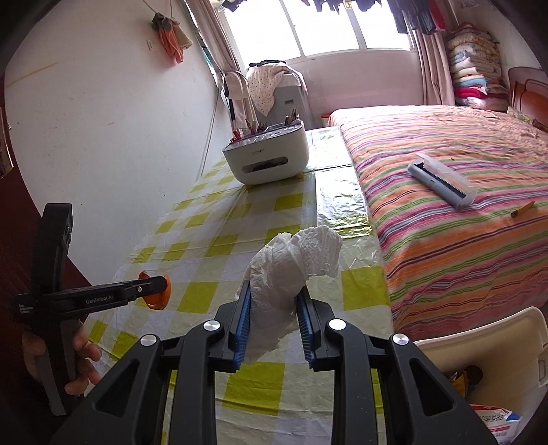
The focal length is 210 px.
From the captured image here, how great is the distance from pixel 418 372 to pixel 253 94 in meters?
2.171

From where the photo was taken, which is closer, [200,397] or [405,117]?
[200,397]

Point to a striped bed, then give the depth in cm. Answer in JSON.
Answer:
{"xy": [445, 205], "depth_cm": 25.3}

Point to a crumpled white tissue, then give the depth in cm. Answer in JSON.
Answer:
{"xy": [291, 270], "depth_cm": 10.3}

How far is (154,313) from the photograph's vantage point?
0.900 ft

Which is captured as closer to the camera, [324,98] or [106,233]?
[106,233]

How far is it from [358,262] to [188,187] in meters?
1.009

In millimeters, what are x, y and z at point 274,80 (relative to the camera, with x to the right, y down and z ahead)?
(7, -1465, 1635)

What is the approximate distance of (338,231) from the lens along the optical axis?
0.995 feet

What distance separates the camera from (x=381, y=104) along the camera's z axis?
6.586ft

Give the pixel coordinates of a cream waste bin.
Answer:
[480,335]

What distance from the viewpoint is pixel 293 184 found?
47.5 cm

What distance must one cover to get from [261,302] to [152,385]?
0.069 m

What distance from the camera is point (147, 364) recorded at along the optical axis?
0.051 metres

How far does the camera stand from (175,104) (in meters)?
0.927

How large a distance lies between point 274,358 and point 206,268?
196 millimetres

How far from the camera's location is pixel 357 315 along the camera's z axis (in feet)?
0.631

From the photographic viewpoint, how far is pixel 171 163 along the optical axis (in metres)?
0.920

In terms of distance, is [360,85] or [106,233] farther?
[360,85]

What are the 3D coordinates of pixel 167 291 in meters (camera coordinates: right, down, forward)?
(-0.121, 0.067, 0.212)

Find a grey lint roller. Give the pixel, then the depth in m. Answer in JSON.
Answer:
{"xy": [442, 180], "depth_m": 0.275}
